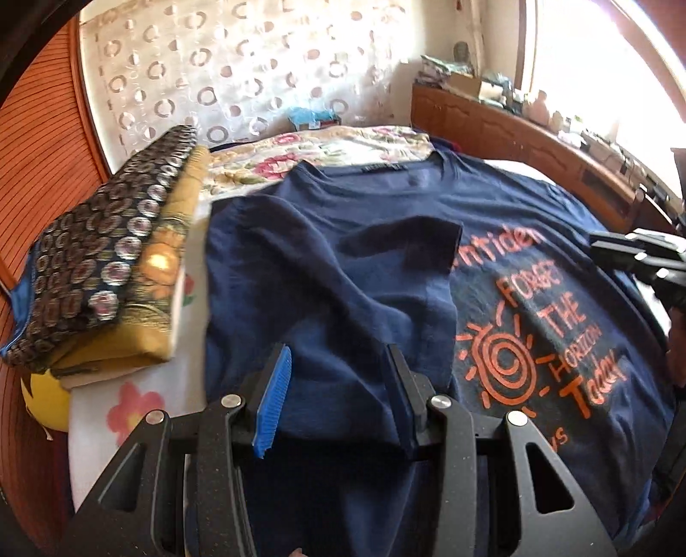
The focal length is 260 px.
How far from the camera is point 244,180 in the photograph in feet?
2.660

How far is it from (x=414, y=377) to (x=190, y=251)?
0.203m

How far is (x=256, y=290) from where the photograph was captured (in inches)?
6.29

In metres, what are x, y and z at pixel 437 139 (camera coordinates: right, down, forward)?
(0.498, -0.735, 1.092)

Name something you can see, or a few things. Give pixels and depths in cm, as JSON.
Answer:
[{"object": "bed", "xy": [142, 386], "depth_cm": 12.4}]

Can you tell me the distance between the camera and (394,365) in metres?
0.093

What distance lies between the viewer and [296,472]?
9.2 cm

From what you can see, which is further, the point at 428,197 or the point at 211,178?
the point at 211,178

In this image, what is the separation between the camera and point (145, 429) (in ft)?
0.175

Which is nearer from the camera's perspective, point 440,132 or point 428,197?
point 428,197

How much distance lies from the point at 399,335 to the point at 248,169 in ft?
3.098

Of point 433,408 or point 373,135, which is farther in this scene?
point 373,135

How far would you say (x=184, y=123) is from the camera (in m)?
1.280

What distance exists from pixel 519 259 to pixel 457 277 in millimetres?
70

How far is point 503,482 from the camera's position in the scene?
0.044m

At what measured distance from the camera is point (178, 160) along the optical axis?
187mm

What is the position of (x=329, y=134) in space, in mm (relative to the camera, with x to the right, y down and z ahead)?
(-32, -724, 1097)

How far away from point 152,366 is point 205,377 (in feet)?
0.147
